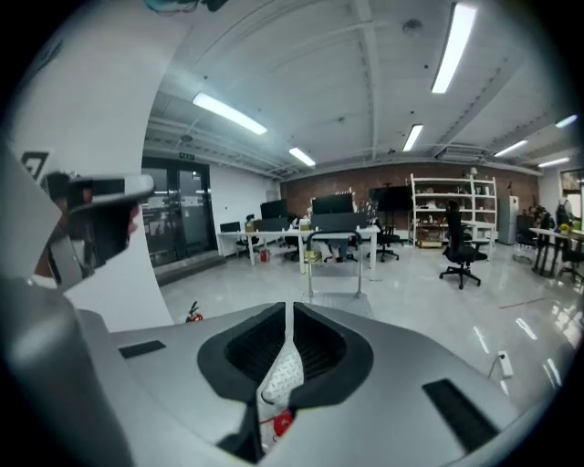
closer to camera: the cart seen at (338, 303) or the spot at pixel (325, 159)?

the cart seen at (338, 303)

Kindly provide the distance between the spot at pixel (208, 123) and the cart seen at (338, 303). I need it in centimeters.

312.1 cm

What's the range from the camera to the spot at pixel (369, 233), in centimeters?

161.8 cm

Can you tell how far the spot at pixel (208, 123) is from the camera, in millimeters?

1723 mm

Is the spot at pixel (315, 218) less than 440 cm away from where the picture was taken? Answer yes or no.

yes

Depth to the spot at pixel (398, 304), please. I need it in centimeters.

117.9 cm

